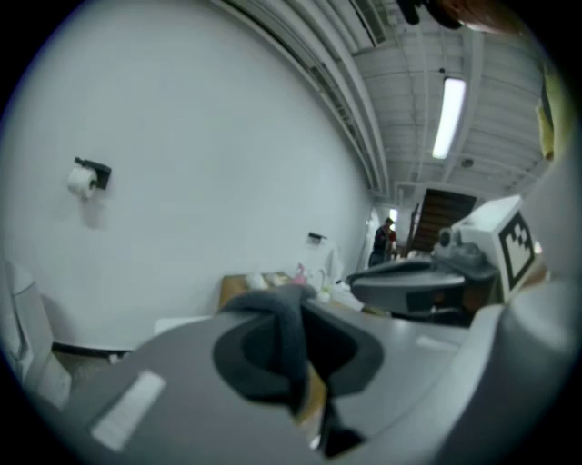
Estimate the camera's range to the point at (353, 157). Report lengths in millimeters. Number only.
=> 1988
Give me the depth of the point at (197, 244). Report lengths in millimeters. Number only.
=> 670
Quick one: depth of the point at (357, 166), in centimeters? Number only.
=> 220.5
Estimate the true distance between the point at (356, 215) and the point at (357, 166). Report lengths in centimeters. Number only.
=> 93.8
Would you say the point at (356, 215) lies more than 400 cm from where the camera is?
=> Nope
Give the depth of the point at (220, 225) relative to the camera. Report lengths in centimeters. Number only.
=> 75.2
